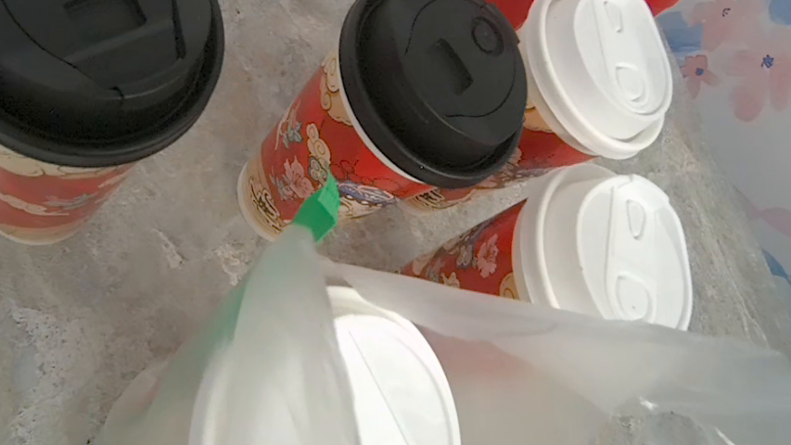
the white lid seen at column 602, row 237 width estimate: 7.4 cm
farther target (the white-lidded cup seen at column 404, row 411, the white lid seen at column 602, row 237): The white lid
